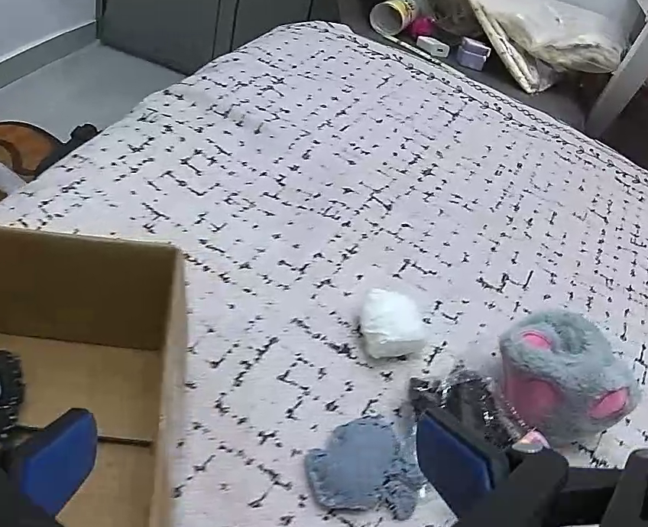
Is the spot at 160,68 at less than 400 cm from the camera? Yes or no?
yes
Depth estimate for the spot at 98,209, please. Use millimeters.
around 427 mm
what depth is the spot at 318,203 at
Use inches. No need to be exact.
around 19 in
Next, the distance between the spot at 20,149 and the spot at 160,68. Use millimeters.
around 556 mm
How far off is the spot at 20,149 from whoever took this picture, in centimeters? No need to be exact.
around 115 cm
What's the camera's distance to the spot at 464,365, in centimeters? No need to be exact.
around 39 cm
